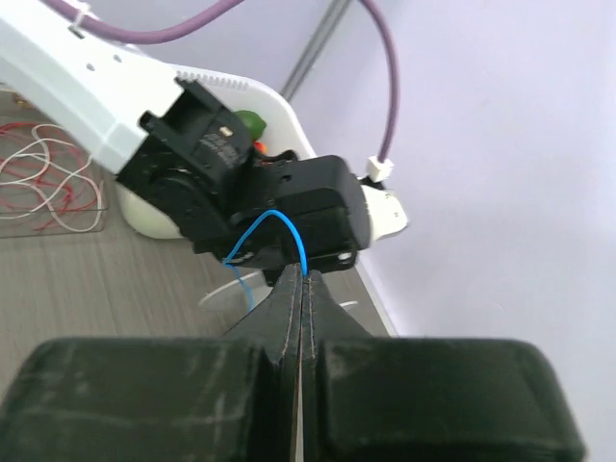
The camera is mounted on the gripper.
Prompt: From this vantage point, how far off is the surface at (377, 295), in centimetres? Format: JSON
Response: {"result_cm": 80.1}

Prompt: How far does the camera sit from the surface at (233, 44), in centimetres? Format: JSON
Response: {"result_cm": 79.2}

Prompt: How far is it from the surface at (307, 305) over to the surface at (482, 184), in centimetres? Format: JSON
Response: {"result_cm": 59.9}

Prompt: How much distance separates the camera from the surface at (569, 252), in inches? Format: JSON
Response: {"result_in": 20.9}

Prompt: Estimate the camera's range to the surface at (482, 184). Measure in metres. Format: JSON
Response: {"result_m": 0.619}

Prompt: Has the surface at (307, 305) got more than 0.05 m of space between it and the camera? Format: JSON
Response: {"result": true}

